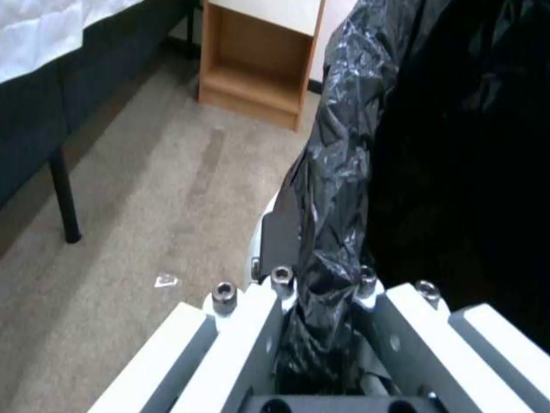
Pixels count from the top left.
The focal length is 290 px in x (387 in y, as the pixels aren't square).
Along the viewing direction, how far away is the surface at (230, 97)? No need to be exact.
1.10 meters
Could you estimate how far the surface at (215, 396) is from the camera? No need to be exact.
0.06 meters
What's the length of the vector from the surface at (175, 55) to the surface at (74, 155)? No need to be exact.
0.71 meters
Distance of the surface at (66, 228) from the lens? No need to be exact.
0.58 meters
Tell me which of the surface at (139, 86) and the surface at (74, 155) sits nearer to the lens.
The surface at (74, 155)
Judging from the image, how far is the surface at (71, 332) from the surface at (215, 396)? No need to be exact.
0.56 meters
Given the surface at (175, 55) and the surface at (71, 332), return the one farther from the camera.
The surface at (175, 55)
